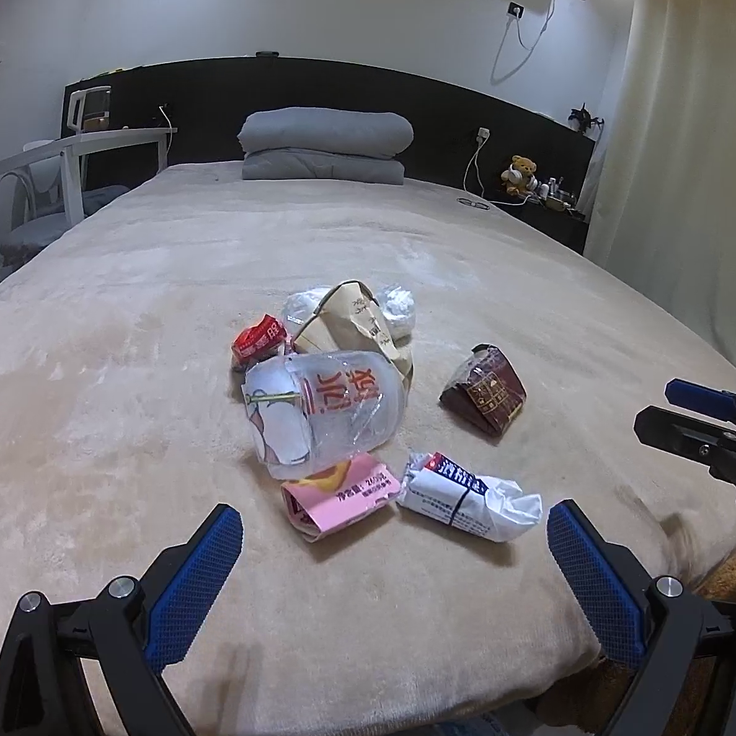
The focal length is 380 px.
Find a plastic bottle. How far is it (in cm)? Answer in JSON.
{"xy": [317, 410], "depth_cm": 17.1}
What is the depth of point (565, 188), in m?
1.960
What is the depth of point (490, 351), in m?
0.296
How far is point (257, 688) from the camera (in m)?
0.137
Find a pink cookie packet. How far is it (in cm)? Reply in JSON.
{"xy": [324, 502], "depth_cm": 19.5}
